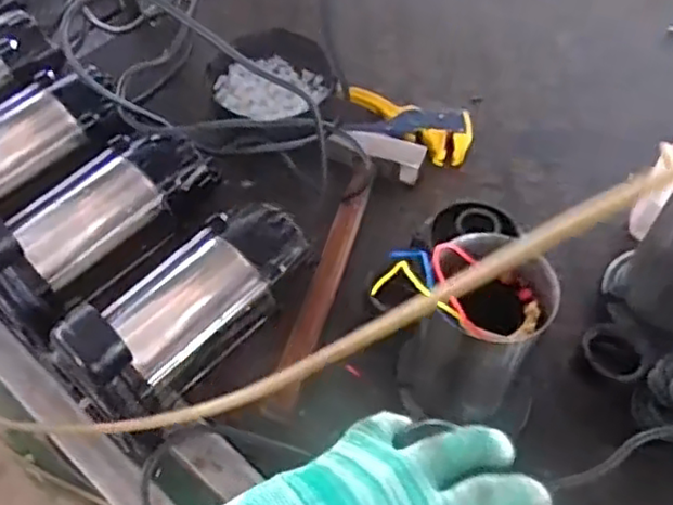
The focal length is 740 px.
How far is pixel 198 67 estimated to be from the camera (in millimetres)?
792

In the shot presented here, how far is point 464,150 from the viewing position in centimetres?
80.2

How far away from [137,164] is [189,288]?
14.3cm

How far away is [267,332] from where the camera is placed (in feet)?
2.222

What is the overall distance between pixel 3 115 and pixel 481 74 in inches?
20.64

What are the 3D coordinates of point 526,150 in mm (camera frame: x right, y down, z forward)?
(210, -114, 826)

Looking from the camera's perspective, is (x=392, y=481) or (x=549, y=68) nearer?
(x=392, y=481)

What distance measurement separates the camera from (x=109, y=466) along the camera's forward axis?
618mm

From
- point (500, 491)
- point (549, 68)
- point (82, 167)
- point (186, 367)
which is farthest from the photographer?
point (549, 68)

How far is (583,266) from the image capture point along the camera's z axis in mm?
752

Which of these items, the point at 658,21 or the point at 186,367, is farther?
the point at 658,21

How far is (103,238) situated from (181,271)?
8.5 cm

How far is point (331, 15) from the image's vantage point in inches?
37.11

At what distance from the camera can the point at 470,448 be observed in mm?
374

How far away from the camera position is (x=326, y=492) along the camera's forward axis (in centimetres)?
35.1

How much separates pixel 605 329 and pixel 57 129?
1.813 feet

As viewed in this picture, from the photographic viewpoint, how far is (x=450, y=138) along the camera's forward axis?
2.635 ft

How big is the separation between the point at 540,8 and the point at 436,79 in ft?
0.518

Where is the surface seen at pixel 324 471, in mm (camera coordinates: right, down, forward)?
(-6, 109, 364)

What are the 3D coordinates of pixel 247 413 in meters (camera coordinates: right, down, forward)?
(-0.076, 0.138, 0.630)

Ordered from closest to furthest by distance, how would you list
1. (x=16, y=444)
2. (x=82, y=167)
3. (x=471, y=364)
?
1. (x=471, y=364)
2. (x=82, y=167)
3. (x=16, y=444)

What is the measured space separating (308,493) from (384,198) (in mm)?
473

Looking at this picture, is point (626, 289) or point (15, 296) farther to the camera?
point (626, 289)
